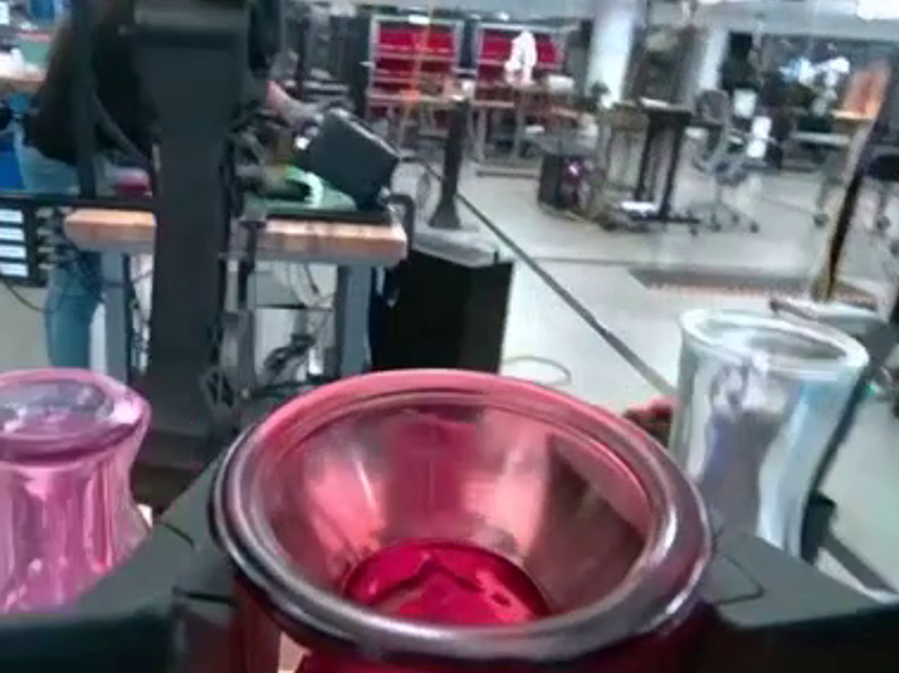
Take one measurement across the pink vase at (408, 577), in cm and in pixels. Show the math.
True span ≈ 3.9 cm
Opposite edges: (241, 577), (700, 577)
Apparent span = 700 - 241 = 459 px
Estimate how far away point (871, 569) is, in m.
2.113
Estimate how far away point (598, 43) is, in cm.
534.9
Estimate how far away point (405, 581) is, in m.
0.093
